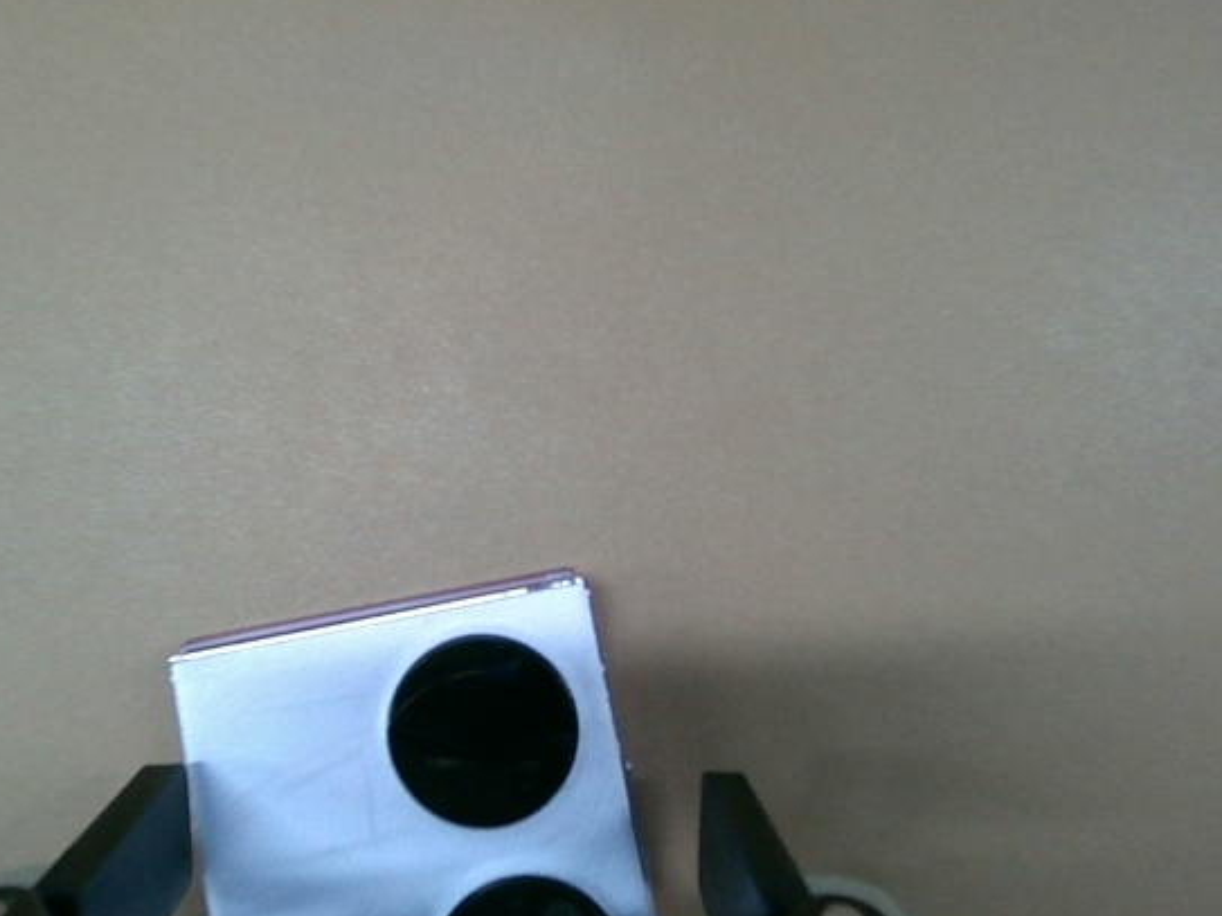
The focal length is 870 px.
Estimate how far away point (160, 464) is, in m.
0.171
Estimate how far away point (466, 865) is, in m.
0.142
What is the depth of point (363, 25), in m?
0.180
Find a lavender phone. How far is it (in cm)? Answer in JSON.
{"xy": [426, 777], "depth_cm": 14.3}
